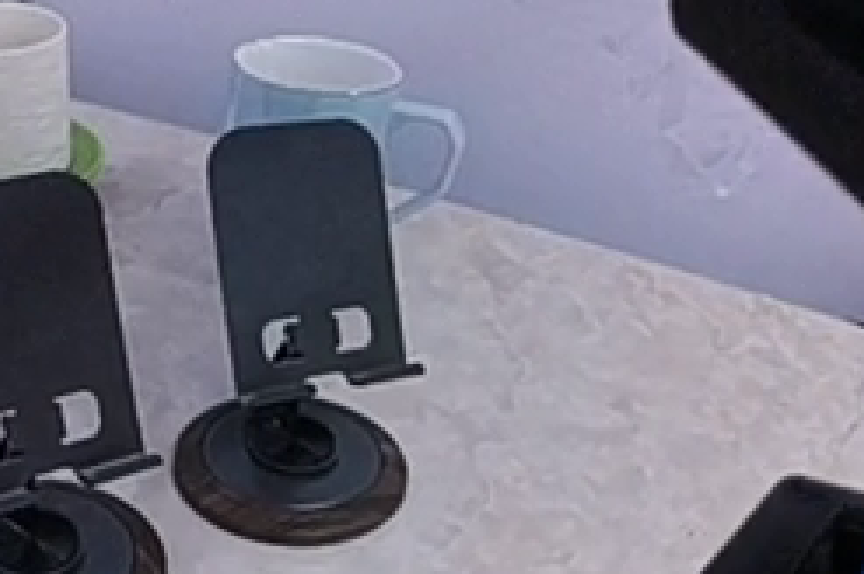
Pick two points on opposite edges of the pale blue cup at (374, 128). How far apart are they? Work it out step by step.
Actual size ≈ 12.5 cm
Edge pixels: (237, 52), (457, 174)
Size in pixels = √((457 - 237)² + (174 - 52)²) = 252 px
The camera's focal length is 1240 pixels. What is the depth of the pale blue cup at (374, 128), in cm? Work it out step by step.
Distance from the camera = focal length · actual size / size in pixels = 1240 · 12.5 / 252 = 61.5 cm
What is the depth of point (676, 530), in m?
0.511
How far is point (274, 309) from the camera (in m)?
0.435
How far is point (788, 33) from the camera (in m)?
0.093
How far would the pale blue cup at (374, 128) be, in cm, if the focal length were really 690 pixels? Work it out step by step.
Distance from the camera = focal length · actual size / size in pixels = 690 · 12.5 / 252 = 34.2 cm
